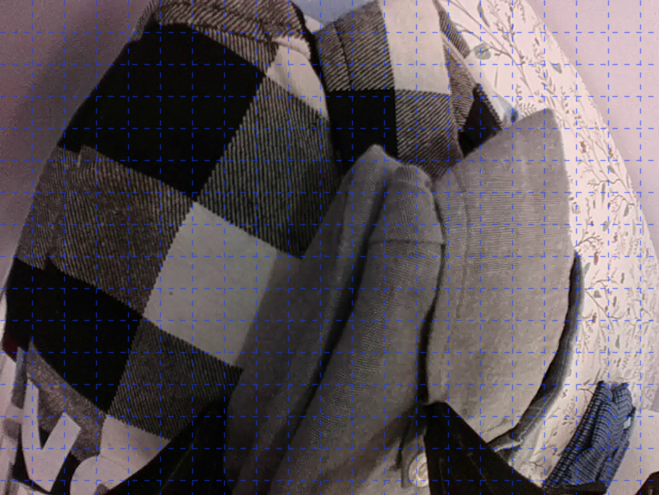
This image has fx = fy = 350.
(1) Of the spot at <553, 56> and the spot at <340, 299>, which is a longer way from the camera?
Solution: The spot at <553, 56>
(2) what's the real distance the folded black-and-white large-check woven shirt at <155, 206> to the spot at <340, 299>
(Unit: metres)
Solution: 0.051 meters
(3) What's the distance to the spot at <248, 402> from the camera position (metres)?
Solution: 0.081 meters
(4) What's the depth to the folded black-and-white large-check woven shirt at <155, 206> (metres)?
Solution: 0.081 meters
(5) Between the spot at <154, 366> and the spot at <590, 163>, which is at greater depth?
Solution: The spot at <590, 163>
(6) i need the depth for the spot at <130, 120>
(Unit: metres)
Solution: 0.077 meters
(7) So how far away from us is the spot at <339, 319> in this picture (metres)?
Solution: 0.071 meters
